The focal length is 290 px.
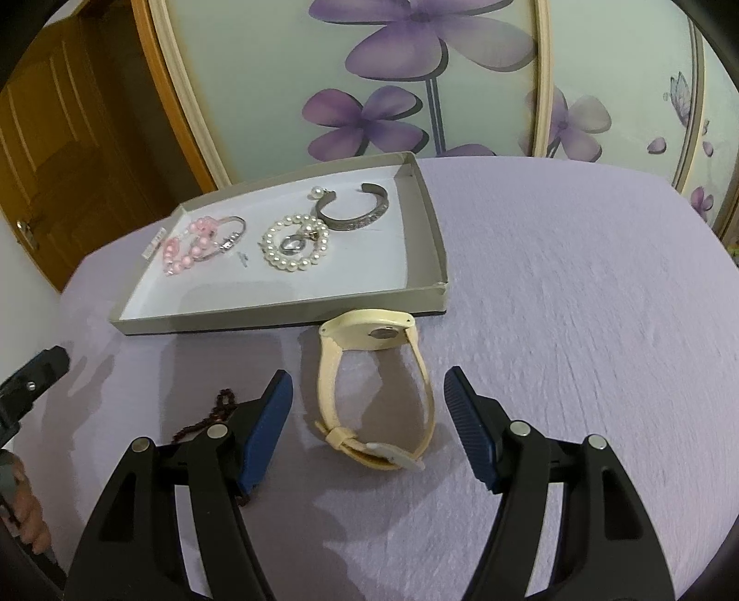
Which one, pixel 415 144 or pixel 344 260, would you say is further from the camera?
pixel 415 144

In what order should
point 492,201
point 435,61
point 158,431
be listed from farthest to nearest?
point 435,61
point 492,201
point 158,431

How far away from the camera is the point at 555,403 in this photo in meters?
0.122

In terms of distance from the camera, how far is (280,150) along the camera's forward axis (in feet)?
1.967

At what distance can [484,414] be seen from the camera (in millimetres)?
82

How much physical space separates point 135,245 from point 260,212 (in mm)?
253

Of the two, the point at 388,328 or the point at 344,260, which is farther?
the point at 344,260

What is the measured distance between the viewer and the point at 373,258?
0.691ft

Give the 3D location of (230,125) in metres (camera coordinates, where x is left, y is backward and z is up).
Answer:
(0.332, -0.528, 0.419)

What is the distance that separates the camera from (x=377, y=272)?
0.201m

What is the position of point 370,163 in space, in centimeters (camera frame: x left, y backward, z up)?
(-0.1, -27.9, 14.5)

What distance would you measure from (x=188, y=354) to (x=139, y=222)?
5.346 ft

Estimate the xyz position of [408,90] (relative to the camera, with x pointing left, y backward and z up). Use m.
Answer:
(-0.086, -0.491, 0.454)

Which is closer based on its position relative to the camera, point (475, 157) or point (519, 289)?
point (519, 289)

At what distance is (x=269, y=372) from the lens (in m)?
0.164

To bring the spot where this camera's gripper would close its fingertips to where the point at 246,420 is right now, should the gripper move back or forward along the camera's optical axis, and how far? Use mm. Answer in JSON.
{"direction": "back", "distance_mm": 49}

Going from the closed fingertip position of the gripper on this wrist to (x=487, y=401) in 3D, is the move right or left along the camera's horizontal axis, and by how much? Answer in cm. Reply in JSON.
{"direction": "right", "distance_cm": 4.0}

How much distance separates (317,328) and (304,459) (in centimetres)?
8.2

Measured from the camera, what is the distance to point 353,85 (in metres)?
0.484

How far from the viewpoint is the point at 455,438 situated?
0.407 ft

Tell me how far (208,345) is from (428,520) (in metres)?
0.181

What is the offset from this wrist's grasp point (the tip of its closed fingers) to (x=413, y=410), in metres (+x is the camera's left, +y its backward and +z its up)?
(-0.022, -0.008, -0.020)

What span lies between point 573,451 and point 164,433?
22.4 cm

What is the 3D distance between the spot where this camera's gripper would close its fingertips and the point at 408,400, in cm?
2.8

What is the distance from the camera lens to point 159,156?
135.9 cm

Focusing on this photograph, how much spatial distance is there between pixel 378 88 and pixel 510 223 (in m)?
0.486

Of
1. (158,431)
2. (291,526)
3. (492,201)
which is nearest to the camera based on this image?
(291,526)
